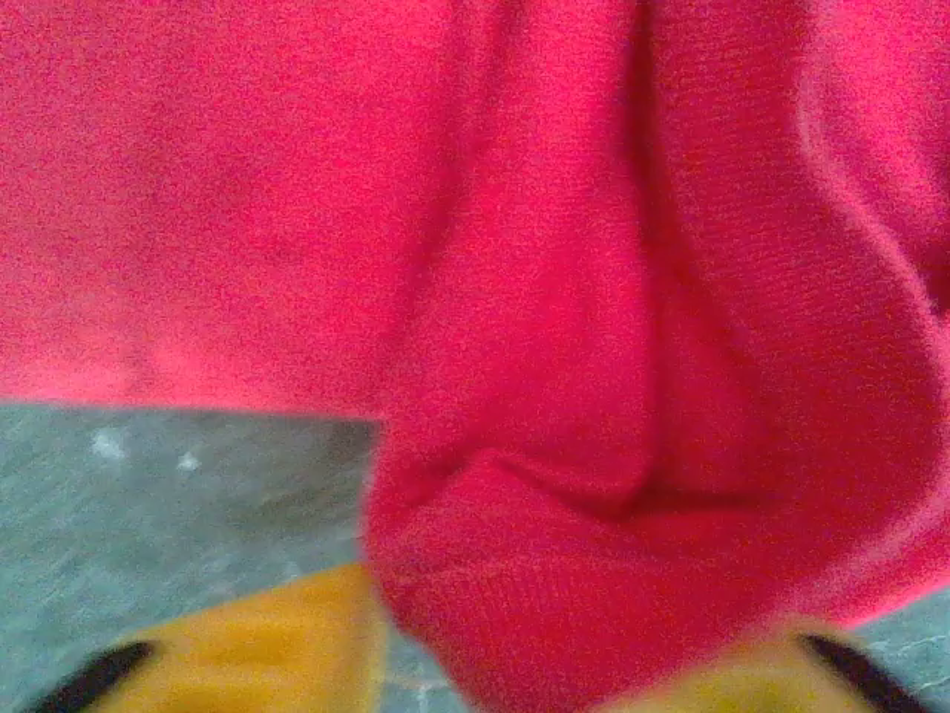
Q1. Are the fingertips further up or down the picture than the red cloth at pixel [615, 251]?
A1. Down

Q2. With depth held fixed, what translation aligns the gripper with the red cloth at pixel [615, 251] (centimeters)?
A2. 2 cm to the right, 5 cm up

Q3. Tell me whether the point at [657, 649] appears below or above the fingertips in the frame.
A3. Below

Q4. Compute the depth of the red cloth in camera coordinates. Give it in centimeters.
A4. Roughly 9 cm

